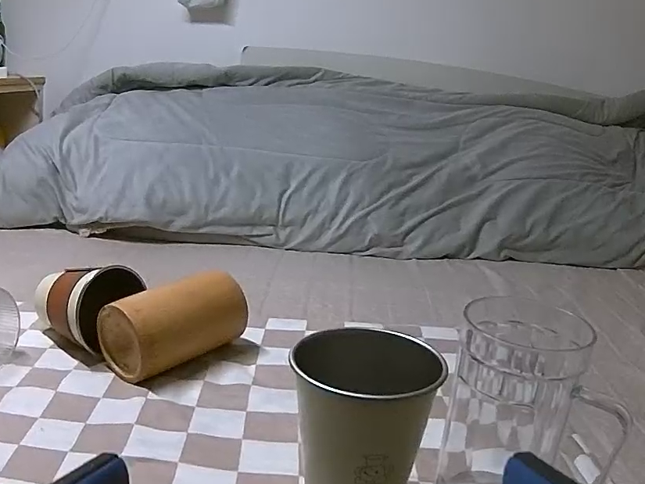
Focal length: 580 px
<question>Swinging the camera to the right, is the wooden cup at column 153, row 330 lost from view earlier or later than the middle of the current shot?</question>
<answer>earlier</answer>
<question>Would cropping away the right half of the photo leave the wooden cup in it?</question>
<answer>yes</answer>
